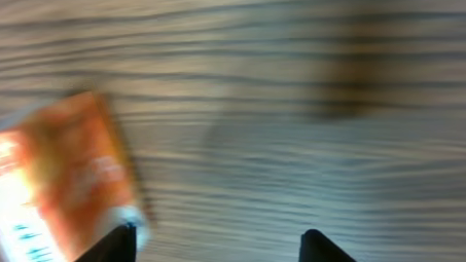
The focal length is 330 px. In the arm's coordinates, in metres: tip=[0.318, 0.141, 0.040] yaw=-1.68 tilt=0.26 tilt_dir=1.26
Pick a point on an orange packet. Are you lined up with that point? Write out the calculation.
Orange packet: at (43, 172)
Spot straight below the gripper: (250, 165)
Offset right in the image: about -0.062 m
Offset up in the image: about 0.010 m (as if seen from straight overhead; perspective puts the point's pixel below the landing spot)
Image right, in the arm's axes = (cos(yaw), sin(yaw)) = (cos(-1.68), sin(-1.68)) = (-0.109, -0.994)
Image up, in the arm's axes = (-sin(yaw), cos(yaw)) = (0.994, -0.109)
Move = offset right * image right + offset up * image up = -0.062 * (-0.109, -0.994) + 0.010 * (0.994, -0.109) = (0.017, 0.061) m
Target = tip + move = (0.318, 0.141) + (0.017, 0.061) = (0.335, 0.202) m
Distance to move = sqrt(0.017^2 + 0.061^2) = 0.063 m
Lined up (within 0.02 m)? 0.063 >= 0.02, so no
